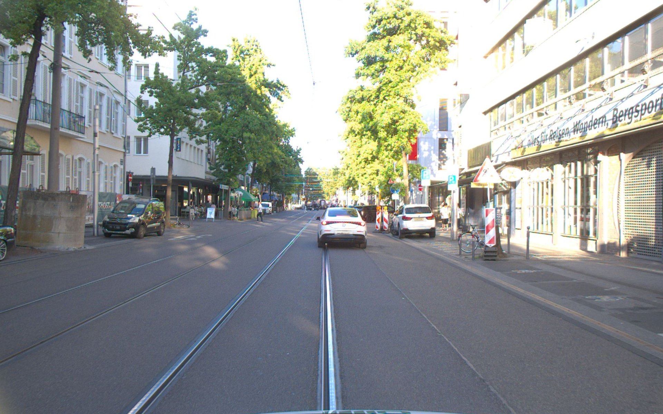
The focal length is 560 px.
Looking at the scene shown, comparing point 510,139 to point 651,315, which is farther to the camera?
point 510,139

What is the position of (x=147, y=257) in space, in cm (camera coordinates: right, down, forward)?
(-547, 148, 1610)

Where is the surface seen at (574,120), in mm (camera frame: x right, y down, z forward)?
(8506, -2830, 19979)

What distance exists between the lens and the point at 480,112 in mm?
32311

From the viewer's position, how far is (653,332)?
24.0 feet

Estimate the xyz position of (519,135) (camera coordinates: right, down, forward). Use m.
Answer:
(8.38, -3.01, 25.58)

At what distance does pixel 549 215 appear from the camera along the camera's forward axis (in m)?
23.5

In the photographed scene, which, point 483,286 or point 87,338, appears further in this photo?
point 483,286

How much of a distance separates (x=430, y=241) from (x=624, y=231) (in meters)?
9.26

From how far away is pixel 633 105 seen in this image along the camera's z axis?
1610 centimetres

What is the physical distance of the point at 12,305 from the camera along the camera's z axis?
8416 mm

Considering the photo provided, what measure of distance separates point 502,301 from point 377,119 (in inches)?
1064

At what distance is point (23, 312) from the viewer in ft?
25.9

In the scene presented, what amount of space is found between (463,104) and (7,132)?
26160 millimetres

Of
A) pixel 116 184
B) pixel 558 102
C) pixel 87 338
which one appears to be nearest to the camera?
pixel 87 338

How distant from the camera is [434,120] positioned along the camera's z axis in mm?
50973

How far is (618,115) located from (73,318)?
51.8 feet

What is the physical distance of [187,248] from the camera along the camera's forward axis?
19.4 metres

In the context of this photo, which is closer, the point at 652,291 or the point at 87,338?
the point at 87,338

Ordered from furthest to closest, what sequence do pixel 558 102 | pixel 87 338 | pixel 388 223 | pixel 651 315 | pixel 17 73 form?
pixel 388 223
pixel 17 73
pixel 558 102
pixel 651 315
pixel 87 338

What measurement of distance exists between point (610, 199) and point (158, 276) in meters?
14.6

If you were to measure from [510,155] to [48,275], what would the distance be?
835 inches

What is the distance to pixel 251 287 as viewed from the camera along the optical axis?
1037cm
